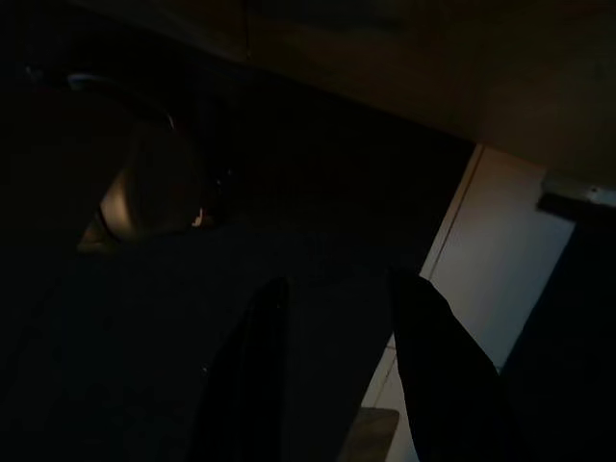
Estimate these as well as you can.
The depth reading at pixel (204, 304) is 0.668 m.
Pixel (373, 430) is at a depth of 0.833 m.
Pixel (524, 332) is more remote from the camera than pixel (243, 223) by 0.183 m.
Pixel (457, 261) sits 0.731 m from the camera.
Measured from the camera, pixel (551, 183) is 0.683 m away.
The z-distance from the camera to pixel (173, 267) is 0.639 m.
